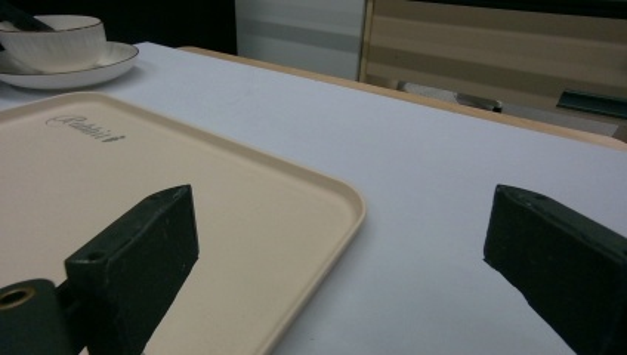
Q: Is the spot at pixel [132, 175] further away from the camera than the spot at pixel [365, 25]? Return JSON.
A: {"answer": false}
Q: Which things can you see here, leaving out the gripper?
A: A tray, a bowl or cup, a saucer, a table
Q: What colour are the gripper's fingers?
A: The gripper's fingers are a very dark, blackish green.
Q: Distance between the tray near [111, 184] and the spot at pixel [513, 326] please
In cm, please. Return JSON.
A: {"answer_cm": 27.8}
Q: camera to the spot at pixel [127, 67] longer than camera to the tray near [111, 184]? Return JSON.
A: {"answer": true}
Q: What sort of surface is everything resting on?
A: Everything is resting on a plain, pale white tabletop with a wood-coloured edge.
